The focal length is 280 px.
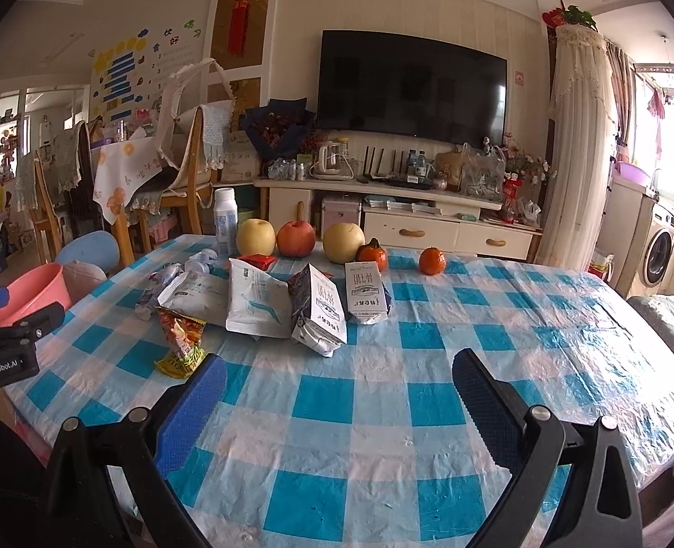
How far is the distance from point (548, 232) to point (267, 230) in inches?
68.57

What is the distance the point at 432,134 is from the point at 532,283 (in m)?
1.38

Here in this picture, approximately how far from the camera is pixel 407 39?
4.123ft

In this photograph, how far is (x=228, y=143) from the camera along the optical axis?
1563mm

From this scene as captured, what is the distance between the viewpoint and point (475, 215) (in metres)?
1.51

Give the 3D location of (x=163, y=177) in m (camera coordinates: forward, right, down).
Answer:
(1.381, -1.041, -0.582)

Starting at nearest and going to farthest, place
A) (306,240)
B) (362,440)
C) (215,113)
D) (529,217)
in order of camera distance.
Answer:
(362,440) < (306,240) < (215,113) < (529,217)

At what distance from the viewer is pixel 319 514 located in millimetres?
148

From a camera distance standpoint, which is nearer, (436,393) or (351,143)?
(436,393)

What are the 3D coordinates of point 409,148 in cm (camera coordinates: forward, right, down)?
(163.8, 46.3, -80.9)

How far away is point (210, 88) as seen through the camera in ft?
4.95

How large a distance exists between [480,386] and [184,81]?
71.13 inches

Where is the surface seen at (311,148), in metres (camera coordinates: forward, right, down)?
(1.607, -0.157, -0.772)

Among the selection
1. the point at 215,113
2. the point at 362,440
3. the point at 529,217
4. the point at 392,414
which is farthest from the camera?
the point at 529,217

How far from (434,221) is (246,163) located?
1195 mm

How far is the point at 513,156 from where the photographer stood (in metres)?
1.49

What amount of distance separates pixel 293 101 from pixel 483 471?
1.90 meters

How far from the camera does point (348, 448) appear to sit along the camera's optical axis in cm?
20.5

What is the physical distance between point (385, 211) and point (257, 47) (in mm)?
1436

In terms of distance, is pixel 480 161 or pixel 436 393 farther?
pixel 480 161

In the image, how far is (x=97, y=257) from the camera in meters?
0.63

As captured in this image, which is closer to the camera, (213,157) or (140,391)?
(140,391)

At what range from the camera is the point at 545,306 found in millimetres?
417
